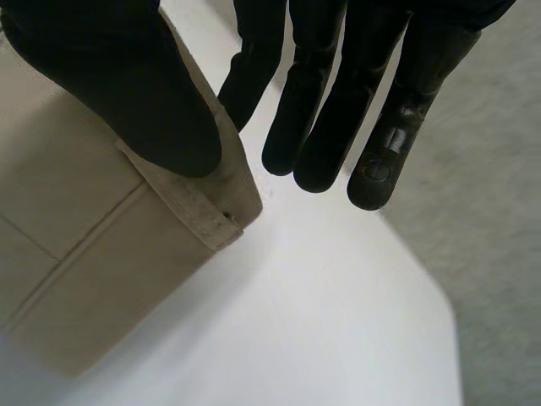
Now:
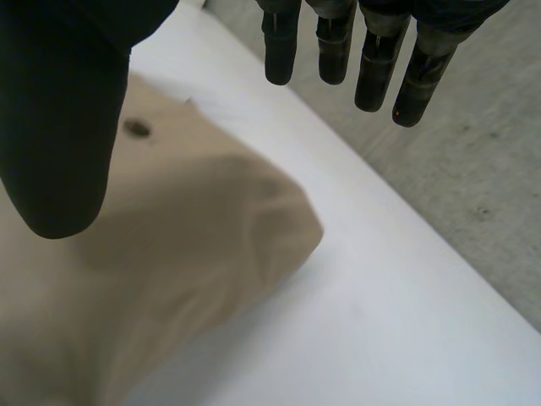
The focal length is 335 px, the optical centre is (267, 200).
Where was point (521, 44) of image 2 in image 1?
out of view
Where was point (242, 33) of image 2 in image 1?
out of view
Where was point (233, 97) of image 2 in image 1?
out of view
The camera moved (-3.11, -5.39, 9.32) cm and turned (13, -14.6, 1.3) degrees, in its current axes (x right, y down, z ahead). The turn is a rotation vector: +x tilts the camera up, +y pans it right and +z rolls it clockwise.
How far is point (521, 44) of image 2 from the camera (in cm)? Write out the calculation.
Same point in image 1: out of view, so can't triangulate
Depth ~ 47.2 cm
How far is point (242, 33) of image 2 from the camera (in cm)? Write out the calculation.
Same point in image 1: out of view, so can't triangulate
Depth ~ 78.7 cm
